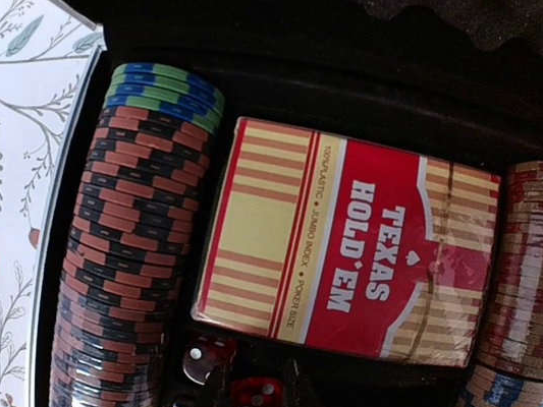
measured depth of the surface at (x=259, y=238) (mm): 102
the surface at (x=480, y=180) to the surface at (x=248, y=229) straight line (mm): 77
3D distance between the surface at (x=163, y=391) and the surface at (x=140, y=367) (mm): 20
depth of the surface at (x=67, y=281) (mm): 87
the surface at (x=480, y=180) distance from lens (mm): 100
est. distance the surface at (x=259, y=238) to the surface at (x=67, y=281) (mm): 58
